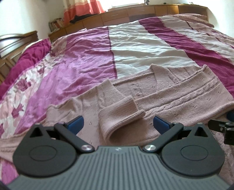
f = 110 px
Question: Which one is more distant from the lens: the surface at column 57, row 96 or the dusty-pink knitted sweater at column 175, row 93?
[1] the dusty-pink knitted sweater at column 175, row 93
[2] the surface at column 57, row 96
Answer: 2

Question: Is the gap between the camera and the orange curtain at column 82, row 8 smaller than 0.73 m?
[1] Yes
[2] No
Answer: 2

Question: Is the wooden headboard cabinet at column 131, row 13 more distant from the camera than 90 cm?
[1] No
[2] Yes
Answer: 2

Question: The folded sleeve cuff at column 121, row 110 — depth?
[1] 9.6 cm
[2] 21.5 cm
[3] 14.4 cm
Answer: 2

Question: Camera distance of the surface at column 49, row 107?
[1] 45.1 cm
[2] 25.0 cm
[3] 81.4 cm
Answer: 2

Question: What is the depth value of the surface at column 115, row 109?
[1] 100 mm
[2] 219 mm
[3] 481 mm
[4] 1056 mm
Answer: 2

